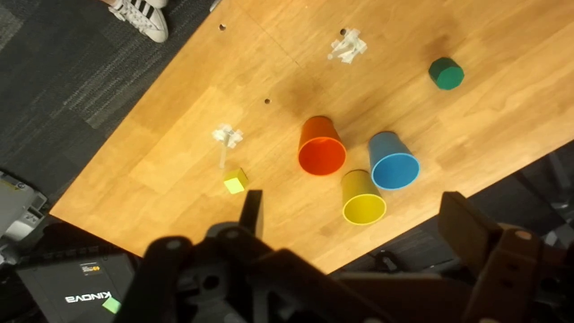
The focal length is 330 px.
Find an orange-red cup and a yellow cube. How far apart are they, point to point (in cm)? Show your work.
Orange-red cup: at (321, 148), depth ≈ 56.7 cm
Yellow cube: at (236, 181), depth ≈ 61.4 cm
Difference in the image plane ≈ 16.6 cm
Depth difference = 61.4 − 56.7 = 4.7 cm
Total distance = √(difference in the image plane² + depth difference²) = √(16.6² + 4.7²) = 17.3 cm
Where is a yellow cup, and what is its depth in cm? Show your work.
Position in the image: (365, 211)
Edges: (345, 175), (372, 223)
Span in the image = √((372 − 345)² + (223 − 175)²) = 55 px
Actual span ≈ 10.2 cm
Depth = focal length × actual span / span in the image = 330 × 10.2 / 55 = 61.2 cm
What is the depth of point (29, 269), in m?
1.483
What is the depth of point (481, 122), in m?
0.576
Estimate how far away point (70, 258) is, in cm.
147.9
